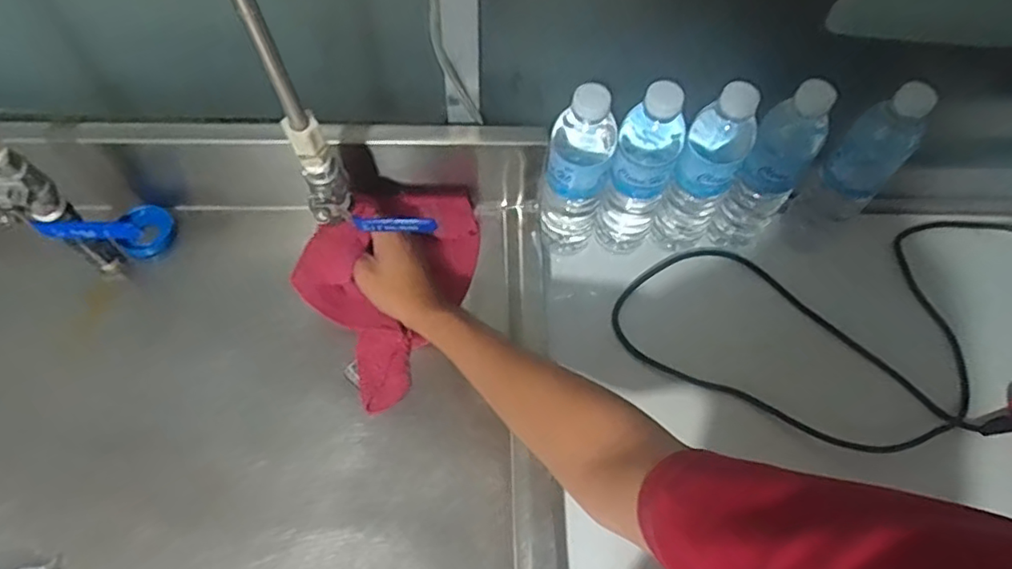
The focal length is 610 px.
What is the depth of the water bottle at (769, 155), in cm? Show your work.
Endpoints: (823, 80), (723, 248)
Physical size ≈ 19.7 cm
Size in the image = √((823 - 723)² + (248 - 80)²) = 196 px
Depth = focal length × physical size / size in the image = 610 × 19.7 / 196 = 61.3 cm
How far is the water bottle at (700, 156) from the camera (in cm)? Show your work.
Endpoints: (752, 83), (661, 247)
Physical size ≈ 18.7 cm
Size in the image = √((752 - 661)² + (247 - 83)²) = 188 px
Depth = focal length × physical size / size in the image = 610 × 18.7 / 188 = 60.7 cm
